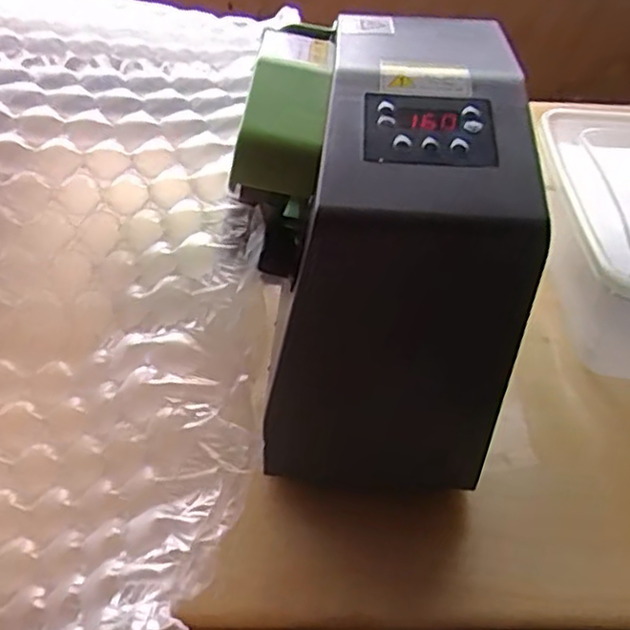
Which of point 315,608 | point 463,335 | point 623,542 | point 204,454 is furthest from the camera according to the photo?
point 623,542

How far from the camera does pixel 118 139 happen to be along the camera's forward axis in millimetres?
527

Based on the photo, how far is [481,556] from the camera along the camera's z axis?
1.687 feet

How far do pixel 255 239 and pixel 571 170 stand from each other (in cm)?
56.4

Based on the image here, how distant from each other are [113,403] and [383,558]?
226mm

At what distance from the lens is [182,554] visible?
1.125ft

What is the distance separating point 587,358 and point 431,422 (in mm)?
272

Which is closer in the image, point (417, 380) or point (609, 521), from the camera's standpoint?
point (417, 380)

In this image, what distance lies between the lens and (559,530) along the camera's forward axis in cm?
54.2

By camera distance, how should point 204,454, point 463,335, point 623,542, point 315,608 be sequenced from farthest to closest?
point 623,542
point 315,608
point 463,335
point 204,454

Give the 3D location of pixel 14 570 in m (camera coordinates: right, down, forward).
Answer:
(-0.176, 0.150, 0.409)

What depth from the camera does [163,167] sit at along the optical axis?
512 mm

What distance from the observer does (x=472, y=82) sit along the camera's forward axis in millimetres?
471

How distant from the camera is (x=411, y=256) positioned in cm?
39.9

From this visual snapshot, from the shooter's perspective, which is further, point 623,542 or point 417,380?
point 623,542

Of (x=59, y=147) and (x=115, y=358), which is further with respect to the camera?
(x=59, y=147)

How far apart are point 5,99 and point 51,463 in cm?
28.5

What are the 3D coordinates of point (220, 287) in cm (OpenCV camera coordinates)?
(-6.0, -1.7, 44.2)

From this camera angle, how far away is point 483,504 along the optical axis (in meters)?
0.55

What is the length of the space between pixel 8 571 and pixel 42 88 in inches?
14.25

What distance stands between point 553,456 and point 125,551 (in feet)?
1.27

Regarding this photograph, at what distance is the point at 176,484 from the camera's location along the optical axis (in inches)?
15.22

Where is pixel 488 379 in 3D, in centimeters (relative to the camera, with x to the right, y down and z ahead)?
(11.3, 4.2, 45.2)
